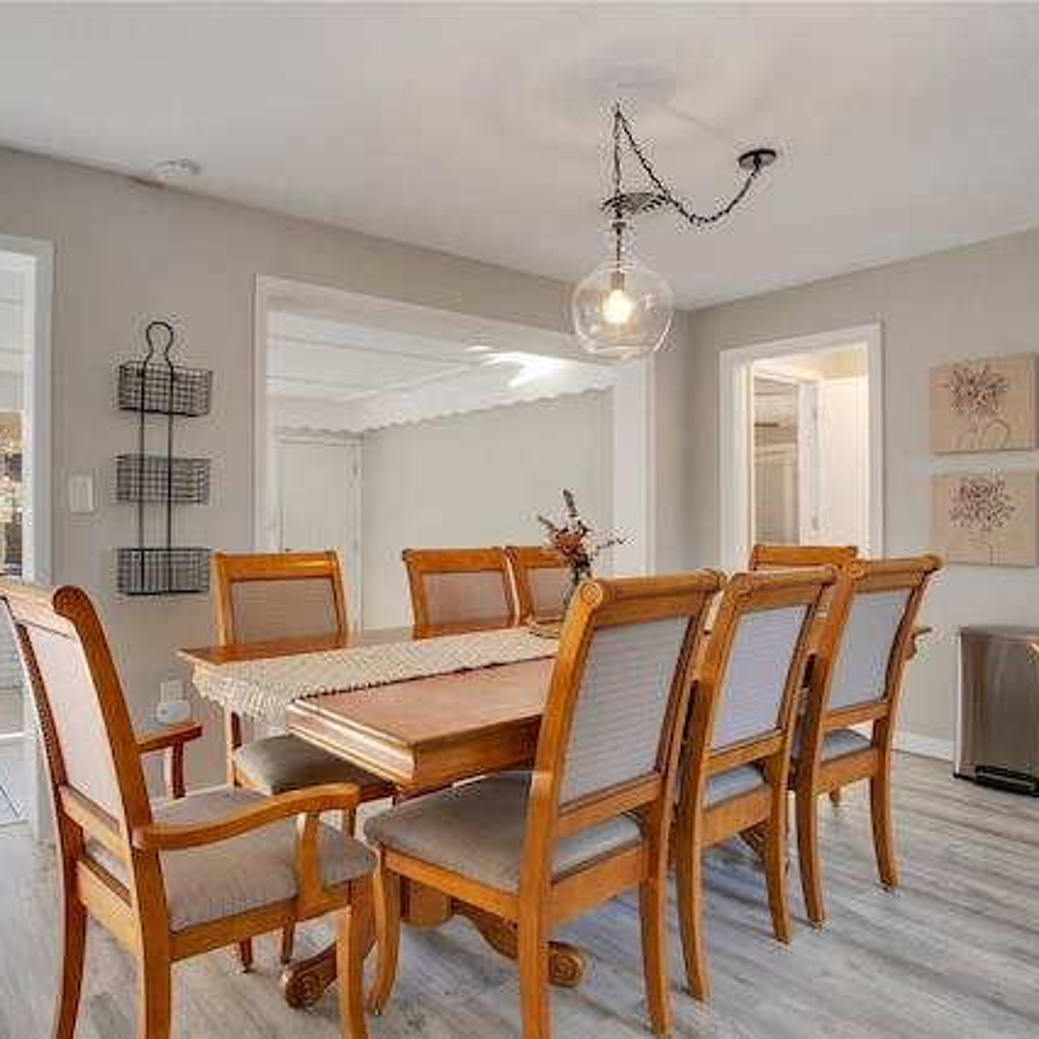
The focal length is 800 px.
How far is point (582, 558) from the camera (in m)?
2.454
